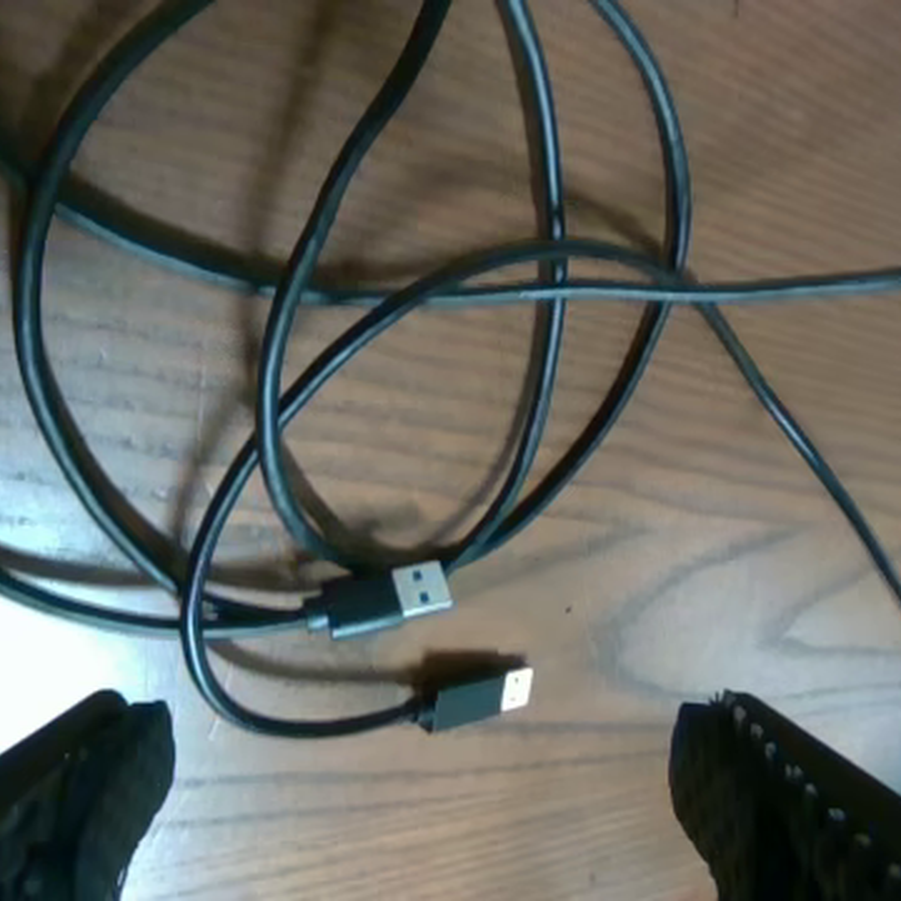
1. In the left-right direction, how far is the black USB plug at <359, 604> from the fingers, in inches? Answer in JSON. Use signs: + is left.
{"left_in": 0.6}
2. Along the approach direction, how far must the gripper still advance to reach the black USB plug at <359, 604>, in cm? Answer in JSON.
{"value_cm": 8.6}
